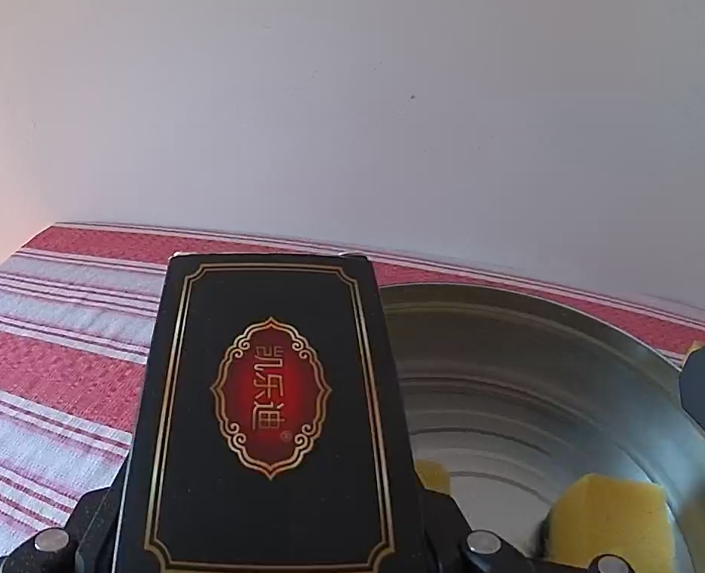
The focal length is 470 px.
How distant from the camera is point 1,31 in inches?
12.88

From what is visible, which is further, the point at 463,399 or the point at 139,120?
the point at 139,120

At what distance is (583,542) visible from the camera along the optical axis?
0.487 ft

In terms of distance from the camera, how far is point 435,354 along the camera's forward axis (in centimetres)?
24.7

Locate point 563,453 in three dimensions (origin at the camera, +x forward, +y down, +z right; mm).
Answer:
(221, 84, 117)

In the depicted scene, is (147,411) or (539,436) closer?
(147,411)

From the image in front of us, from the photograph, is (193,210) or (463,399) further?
(193,210)

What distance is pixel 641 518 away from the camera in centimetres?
15.4

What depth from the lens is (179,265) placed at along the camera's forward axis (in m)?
0.110

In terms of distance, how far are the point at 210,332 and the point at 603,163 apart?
38.0 centimetres

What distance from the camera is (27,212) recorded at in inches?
17.41

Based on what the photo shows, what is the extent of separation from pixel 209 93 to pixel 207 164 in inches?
2.66

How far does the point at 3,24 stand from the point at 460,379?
52.3cm

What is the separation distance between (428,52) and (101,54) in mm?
287

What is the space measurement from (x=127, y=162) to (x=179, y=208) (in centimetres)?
7.1

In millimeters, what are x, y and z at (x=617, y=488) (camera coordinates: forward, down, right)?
(167, 82, 121)

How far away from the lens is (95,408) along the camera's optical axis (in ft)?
0.757

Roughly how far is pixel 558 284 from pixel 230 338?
0.384 metres

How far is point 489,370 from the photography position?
0.810 ft

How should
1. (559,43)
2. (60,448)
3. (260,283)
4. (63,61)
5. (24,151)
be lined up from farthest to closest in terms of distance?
(24,151) → (63,61) → (559,43) → (60,448) → (260,283)

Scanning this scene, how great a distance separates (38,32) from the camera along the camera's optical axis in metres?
0.331

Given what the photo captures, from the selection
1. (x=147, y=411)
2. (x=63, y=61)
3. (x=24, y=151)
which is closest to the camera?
(x=147, y=411)

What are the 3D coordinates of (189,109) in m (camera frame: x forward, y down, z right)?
(0.374, -0.159, -0.137)
